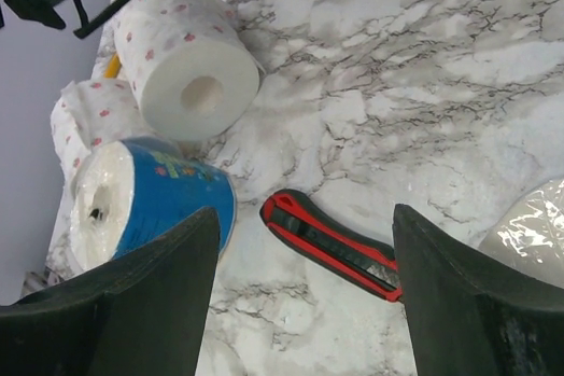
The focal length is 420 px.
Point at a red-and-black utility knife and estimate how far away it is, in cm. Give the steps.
Position in the image: (363, 260)
Edge pixels: (323, 265), (346, 227)
Size in the image = √((346 − 323)² + (265 − 227)²) = 44 px
Actual size ≈ 3.1 cm
Distance = focal length × actual size / size in the image = 420 × 3.1 / 44 = 29.6 cm
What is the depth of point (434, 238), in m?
0.107
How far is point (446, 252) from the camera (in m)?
0.096
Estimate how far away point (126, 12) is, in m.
0.390
